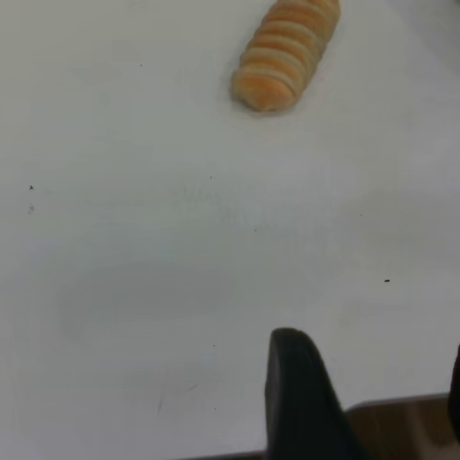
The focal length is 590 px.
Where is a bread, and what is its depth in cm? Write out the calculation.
Pixel: (287, 53)
Edges: (254, 33), (318, 67)
Apparent size = √((318 − 254)² + (67 − 33)²) = 72 px
True size ≈ 6.5 cm
Distance = focal length × true size ÷ apparent size = 590 × 6.5 ÷ 72 = 53.3 cm
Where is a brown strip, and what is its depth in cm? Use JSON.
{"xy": [413, 426], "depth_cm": 40.4}
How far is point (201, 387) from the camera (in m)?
0.418
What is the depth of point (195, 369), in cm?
42.4
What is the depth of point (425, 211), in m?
0.482
